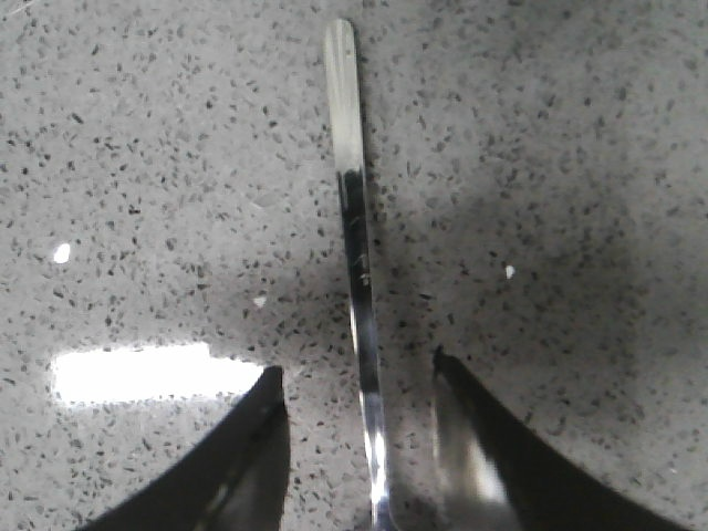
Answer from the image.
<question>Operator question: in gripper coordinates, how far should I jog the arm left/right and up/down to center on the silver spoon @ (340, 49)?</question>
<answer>0.6 cm left; 7.0 cm up</answer>
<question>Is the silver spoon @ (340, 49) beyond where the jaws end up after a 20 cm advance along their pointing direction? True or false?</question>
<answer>False</answer>
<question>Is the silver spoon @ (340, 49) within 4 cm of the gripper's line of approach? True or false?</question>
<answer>False</answer>
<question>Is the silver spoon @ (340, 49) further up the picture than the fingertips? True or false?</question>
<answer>True</answer>
